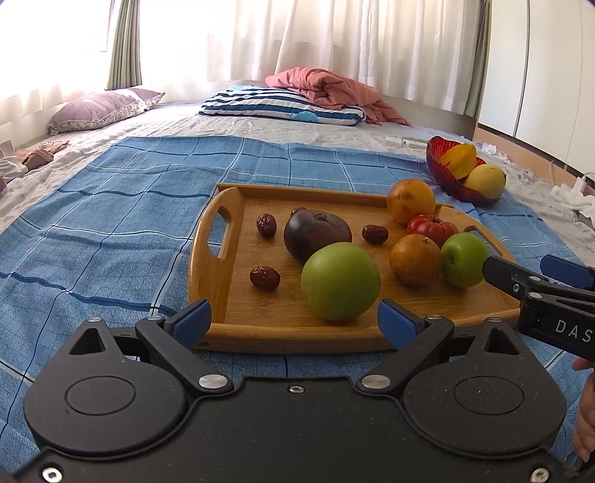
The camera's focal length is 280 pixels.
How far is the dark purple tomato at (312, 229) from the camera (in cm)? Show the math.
True span ≈ 5.8 cm
Edge pixels: (284, 244), (339, 217)
Apparent span = √((339 - 284)² + (244 - 217)²) = 61 px
Depth = focal length · true span / apparent span = 280 · 5.8 / 61 = 26.6 cm
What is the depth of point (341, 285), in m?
0.189
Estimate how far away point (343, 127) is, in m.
1.038
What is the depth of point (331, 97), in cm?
106.5
